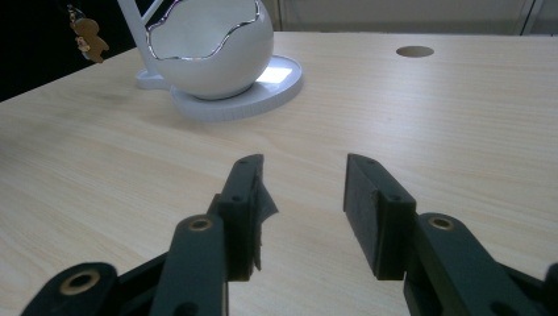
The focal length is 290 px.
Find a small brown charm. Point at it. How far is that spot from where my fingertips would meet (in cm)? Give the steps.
Where the fingertips would meet: at (301, 174), depth ≈ 11.2 cm
Small brown charm: at (88, 38), depth ≈ 37.3 cm
Forward = object depth - fingertip depth = 37.3 - 11.2 = 26.1 cm
Right of the fingertips ≈ -25.8 cm
Down from the fingertips ≈ -16.3 cm
Straight-line distance = sqrt(forward^2 + right^2 + down^2) = sqrt(26.1^2 + (-25.8)^2 + (-16.3)^2) = 40.2 cm
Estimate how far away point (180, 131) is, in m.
0.305
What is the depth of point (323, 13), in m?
1.598
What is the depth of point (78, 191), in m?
0.244
